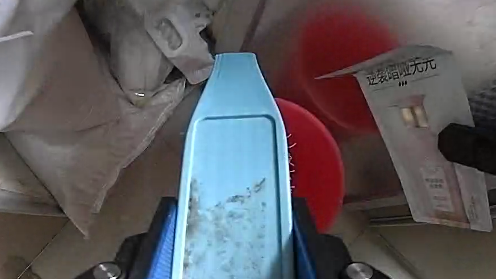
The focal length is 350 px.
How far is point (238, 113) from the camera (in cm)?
11.3
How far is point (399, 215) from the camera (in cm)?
51.7
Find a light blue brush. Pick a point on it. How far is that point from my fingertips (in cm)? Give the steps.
Where the fingertips would meet: pixel (228, 205), depth ≈ 13.1 cm
Light blue brush: pixel (232, 270), depth ≈ 8.8 cm
Ahead = object depth - fingertip depth = 8.8 - 13.1 = -4.3 cm
Right of the fingertips ≈ 0.1 cm
Down from the fingertips ≈ 0.7 cm
Straight-line distance = sqrt(ahead^2 + right^2 + down^2) = sqrt((-4.3)^2 + 0.1^2 + 0.7^2) = 4.4 cm
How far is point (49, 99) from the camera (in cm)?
31.4
